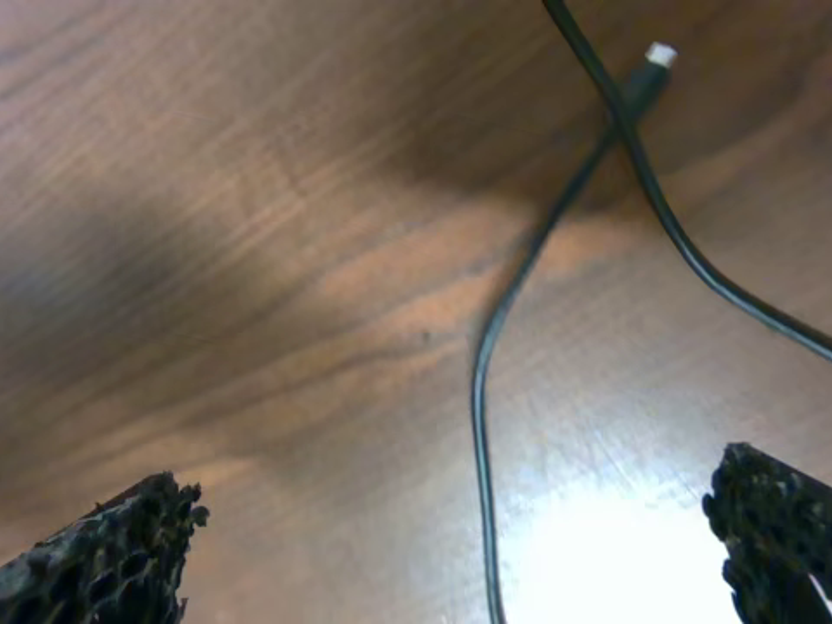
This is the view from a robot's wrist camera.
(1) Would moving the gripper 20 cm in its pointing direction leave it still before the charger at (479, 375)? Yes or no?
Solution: no
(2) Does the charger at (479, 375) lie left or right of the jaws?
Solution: right
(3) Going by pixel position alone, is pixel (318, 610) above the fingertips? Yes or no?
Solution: no
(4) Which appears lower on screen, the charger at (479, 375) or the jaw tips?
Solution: the jaw tips
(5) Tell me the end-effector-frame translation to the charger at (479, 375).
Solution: 1.7 cm to the right, 4.0 cm down and 11.2 cm forward
